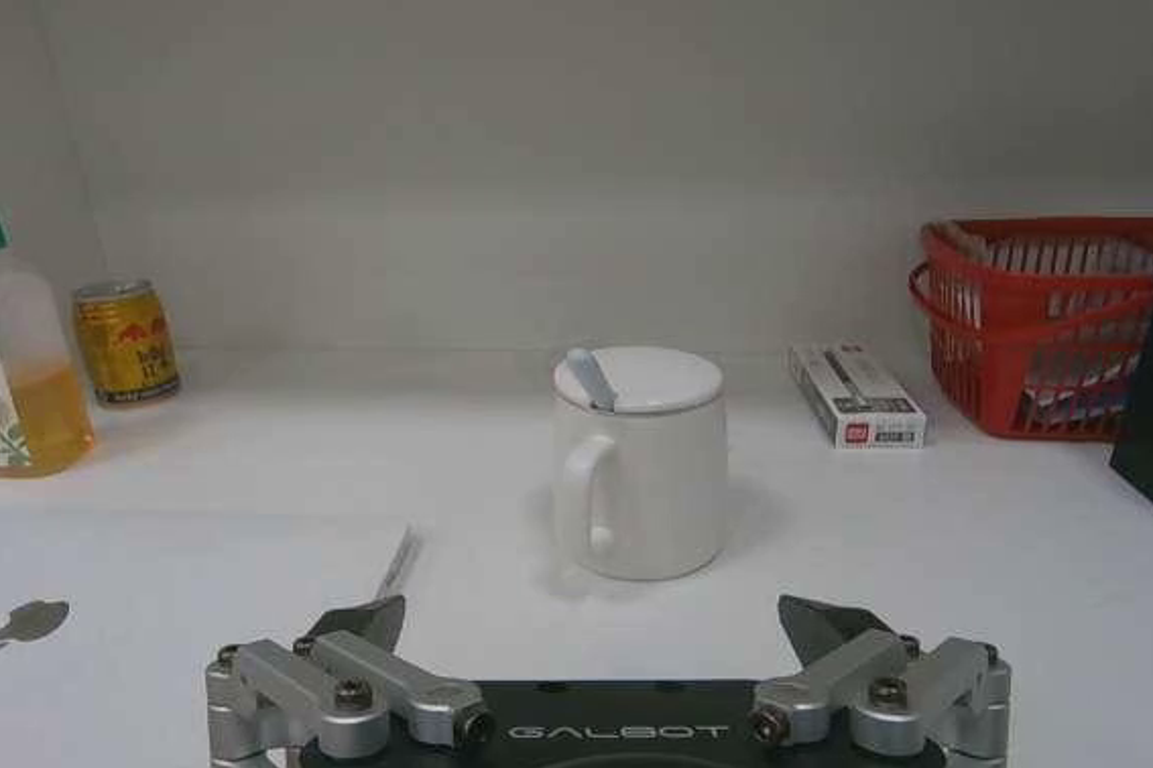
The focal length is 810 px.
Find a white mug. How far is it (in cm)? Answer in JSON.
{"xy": [641, 488], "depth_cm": 38.1}
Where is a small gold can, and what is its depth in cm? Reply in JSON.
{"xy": [123, 326], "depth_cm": 61.2}
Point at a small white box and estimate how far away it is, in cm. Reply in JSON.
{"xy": [863, 407], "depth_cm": 53.4}
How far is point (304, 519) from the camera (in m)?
0.446
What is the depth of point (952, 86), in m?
0.594
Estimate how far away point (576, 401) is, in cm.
38.2
